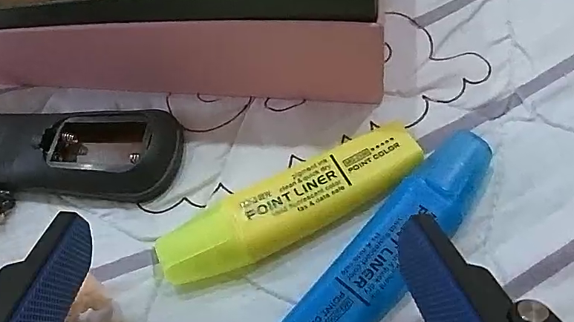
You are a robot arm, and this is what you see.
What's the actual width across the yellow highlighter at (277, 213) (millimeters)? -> I'd say 25 millimeters.
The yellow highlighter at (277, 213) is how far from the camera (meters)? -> The depth is 0.154 meters.
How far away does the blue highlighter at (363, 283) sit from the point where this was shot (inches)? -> 5.2 inches from the camera.
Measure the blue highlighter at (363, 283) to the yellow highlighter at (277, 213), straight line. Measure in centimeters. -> roughly 3.9 centimeters
